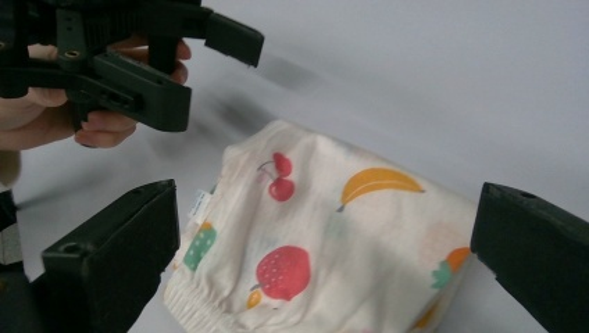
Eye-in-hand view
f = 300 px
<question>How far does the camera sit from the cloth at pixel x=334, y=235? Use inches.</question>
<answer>6.5 in.</answer>
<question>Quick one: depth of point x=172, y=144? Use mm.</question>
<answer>277 mm, roughly.</answer>
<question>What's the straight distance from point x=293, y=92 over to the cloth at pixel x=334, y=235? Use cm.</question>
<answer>I'd say 13.8 cm.</answer>
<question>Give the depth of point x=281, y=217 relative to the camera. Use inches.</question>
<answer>6.9 in, roughly.</answer>
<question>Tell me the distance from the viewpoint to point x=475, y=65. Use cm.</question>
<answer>20.4 cm.</answer>
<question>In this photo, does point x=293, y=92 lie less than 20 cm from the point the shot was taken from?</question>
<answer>no</answer>
